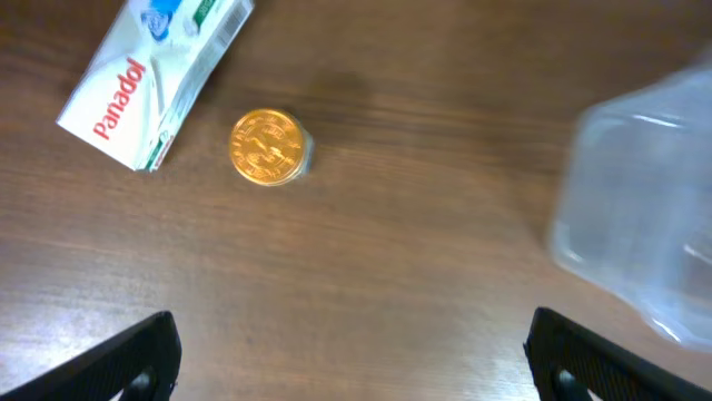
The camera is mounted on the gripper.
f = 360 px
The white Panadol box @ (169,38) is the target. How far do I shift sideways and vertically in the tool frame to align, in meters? Move 0.104m left and 0.066m up.
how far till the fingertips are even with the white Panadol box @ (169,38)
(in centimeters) I'd say 14.8cm.
